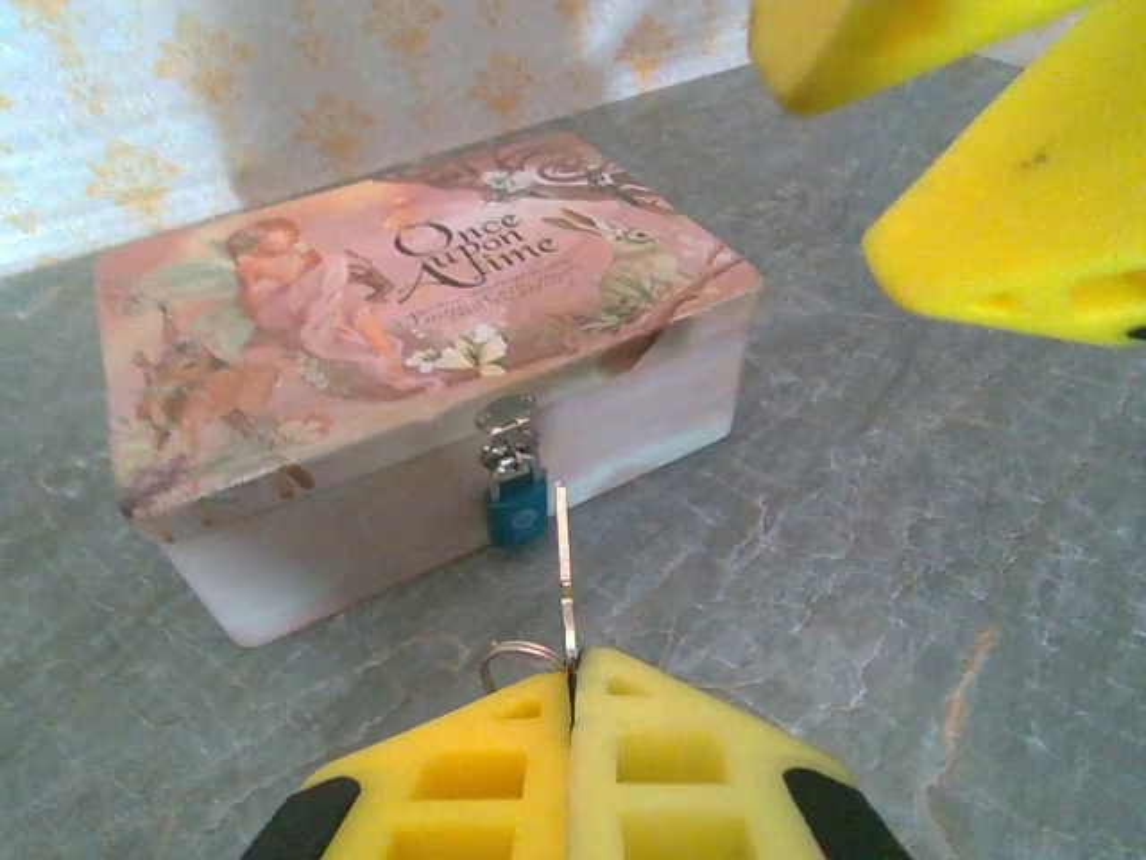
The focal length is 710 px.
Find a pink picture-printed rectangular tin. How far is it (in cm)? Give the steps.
Location: (292, 332)
Edge pixels: (110, 403), (705, 232)
Size in pixels = √((705 − 110)² + (403 − 232)²) = 619 px
Physical size ≈ 23.9 cm
Distance = focal length × physical size ÷ size in pixels = 710 × 23.9 ÷ 619 = 27.4 cm
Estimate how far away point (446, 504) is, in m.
0.265
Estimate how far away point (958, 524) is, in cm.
29.6
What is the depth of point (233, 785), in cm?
23.4
